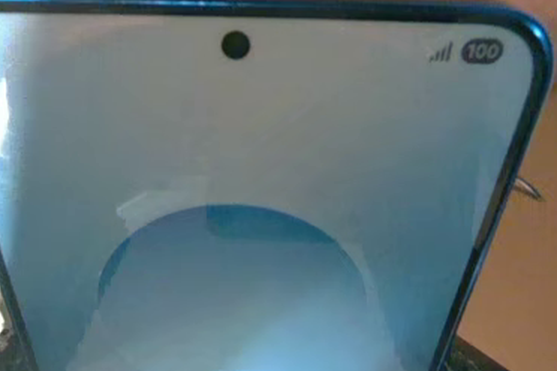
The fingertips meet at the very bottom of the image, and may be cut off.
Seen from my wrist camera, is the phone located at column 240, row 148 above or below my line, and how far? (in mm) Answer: up 47 mm
